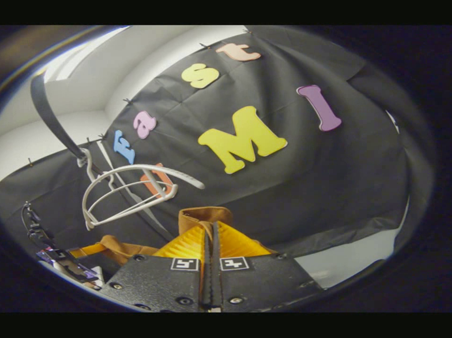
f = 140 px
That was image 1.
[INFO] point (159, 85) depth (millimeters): 591
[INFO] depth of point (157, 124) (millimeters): 703
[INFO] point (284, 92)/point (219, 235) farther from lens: point (284, 92)
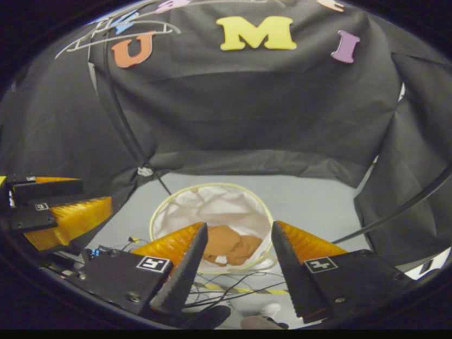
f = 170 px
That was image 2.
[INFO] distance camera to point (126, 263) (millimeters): 64
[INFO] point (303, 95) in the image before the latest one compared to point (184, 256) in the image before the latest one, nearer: point (184, 256) in the image before the latest one
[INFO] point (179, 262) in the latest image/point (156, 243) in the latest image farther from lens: point (156, 243) in the latest image
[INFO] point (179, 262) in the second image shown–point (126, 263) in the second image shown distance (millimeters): 37
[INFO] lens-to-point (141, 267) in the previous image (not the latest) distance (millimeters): 47
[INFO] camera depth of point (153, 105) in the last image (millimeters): 856
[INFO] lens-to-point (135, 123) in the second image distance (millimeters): 888
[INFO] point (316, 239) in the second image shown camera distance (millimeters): 99
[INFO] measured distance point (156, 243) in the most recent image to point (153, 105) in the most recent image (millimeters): 988
